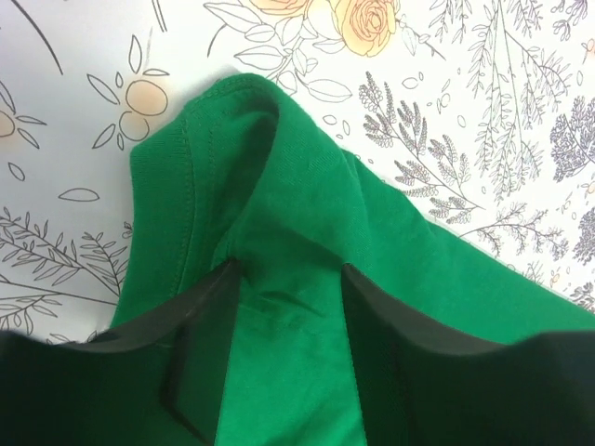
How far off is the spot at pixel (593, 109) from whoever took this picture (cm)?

22.0 centimetres.

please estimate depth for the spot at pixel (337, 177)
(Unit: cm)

14.1 centimetres.

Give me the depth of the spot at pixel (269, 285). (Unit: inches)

6.0 inches.

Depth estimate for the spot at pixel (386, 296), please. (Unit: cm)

10.4 centimetres.

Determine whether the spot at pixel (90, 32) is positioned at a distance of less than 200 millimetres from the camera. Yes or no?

Yes.

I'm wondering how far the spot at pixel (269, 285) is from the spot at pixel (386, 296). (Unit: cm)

6.0 centimetres.

